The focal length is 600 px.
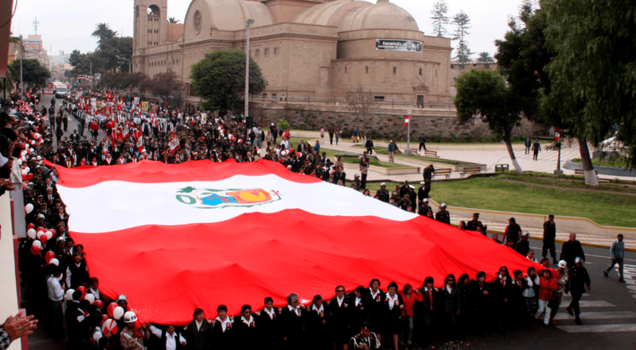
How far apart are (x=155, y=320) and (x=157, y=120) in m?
27.1

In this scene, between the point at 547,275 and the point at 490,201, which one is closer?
the point at 547,275

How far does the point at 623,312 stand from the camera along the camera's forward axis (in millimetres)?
13215

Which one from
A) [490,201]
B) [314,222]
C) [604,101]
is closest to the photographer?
[314,222]

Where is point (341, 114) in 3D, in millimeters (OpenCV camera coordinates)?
(2024, -5288, 52397)

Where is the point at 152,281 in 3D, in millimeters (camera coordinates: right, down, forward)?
(-3035, 1951, 10998)

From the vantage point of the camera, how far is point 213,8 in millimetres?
70688

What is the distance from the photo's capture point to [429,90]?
60037mm

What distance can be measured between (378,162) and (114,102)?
64.3 feet

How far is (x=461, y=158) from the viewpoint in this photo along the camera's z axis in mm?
40230

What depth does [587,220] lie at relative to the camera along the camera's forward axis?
832 inches

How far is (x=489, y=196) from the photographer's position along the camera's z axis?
1057 inches

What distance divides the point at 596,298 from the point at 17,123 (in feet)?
63.5

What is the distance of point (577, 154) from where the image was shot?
159 feet

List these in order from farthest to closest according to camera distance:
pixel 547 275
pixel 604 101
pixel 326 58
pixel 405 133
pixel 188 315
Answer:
pixel 326 58 → pixel 405 133 → pixel 604 101 → pixel 547 275 → pixel 188 315

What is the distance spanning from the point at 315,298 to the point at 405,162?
87.9ft

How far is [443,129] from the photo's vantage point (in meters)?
50.8

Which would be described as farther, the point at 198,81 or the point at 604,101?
the point at 198,81

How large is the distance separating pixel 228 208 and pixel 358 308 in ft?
21.6

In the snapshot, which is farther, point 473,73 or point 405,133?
point 405,133

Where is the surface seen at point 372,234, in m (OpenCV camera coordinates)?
(1.34, 1.47, 14.70)

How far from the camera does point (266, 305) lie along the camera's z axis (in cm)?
1016

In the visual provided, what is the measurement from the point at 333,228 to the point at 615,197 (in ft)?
53.1
